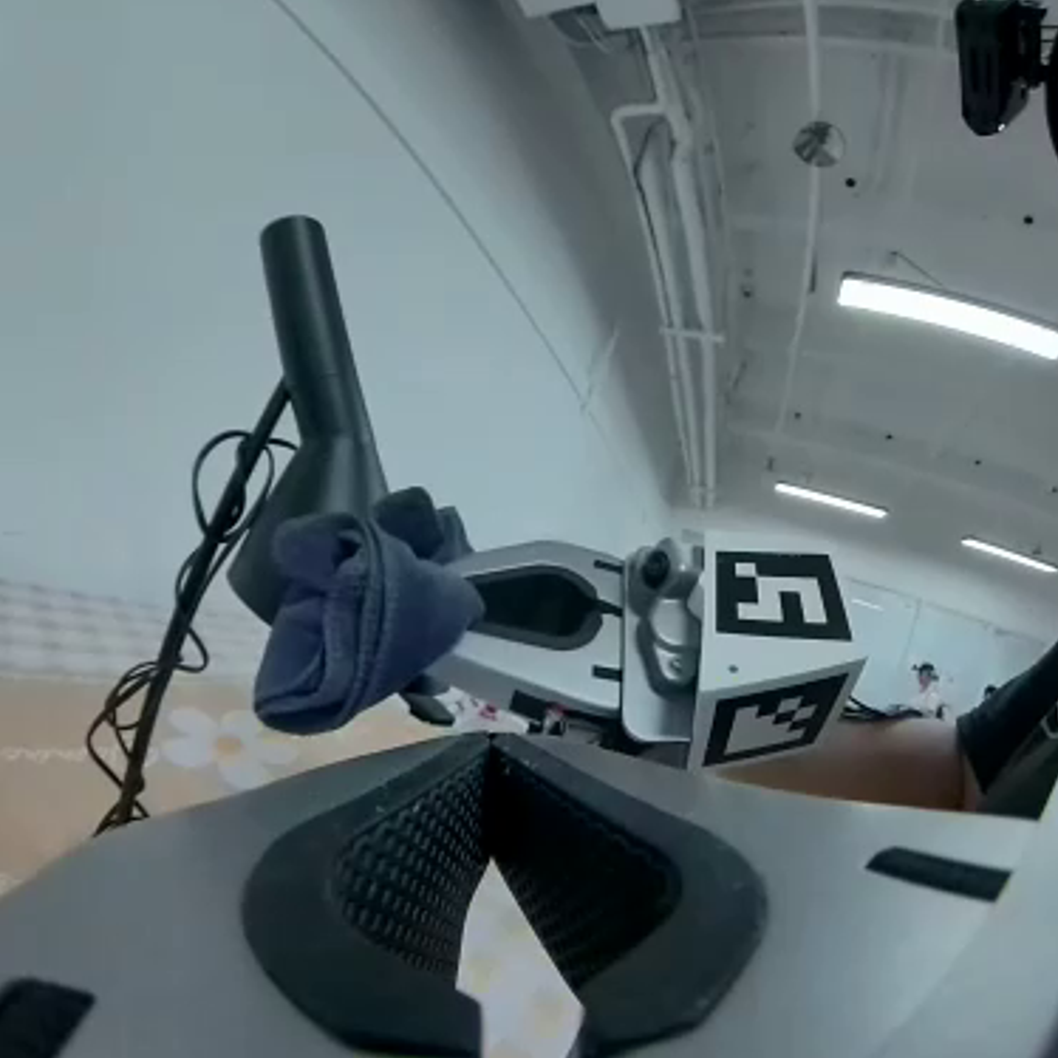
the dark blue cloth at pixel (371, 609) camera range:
15 centimeters
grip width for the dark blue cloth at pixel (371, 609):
9 centimeters
